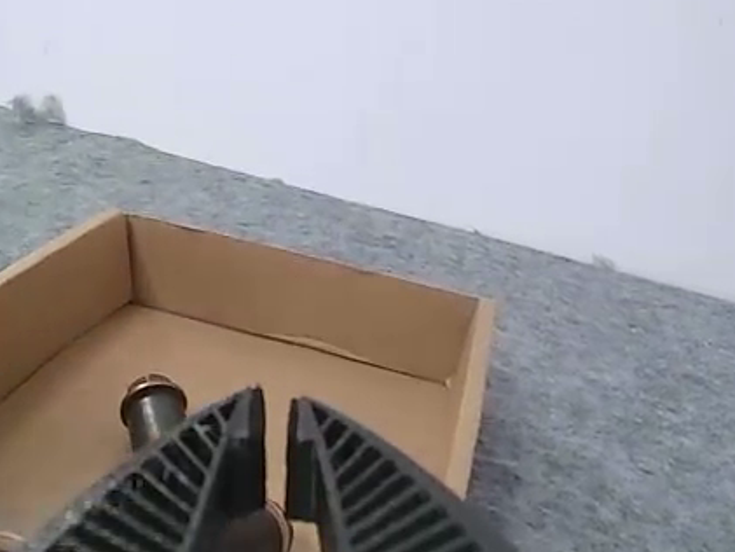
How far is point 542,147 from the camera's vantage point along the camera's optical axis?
42.2 centimetres

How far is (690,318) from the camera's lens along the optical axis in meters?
0.392

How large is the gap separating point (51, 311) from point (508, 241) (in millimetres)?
261

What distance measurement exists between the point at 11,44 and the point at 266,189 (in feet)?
0.669

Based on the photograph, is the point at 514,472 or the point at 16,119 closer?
the point at 514,472

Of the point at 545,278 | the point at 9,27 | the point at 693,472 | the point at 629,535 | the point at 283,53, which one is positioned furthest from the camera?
the point at 9,27

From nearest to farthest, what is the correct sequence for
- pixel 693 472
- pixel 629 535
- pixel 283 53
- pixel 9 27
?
pixel 629 535 → pixel 693 472 → pixel 283 53 → pixel 9 27

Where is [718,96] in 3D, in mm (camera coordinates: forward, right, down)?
(388, 169, -87)

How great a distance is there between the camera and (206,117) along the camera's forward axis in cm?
47.7

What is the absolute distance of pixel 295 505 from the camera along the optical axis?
0.381 ft

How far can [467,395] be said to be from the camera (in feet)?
0.750

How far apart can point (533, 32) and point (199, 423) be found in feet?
1.117

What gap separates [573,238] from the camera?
1.428 feet

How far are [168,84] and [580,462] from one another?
0.333 m

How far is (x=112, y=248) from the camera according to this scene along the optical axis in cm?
29.9

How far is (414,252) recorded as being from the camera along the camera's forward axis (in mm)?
413

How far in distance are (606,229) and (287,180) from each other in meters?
0.186

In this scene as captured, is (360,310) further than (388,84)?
No

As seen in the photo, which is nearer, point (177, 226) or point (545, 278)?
point (177, 226)

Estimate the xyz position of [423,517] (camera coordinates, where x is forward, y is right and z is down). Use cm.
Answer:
(9.4, 0.7, 2.8)

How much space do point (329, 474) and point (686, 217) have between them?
0.357 meters

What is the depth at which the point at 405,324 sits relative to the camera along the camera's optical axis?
0.960 ft

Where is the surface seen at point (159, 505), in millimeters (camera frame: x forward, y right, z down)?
(96, -25, 28)
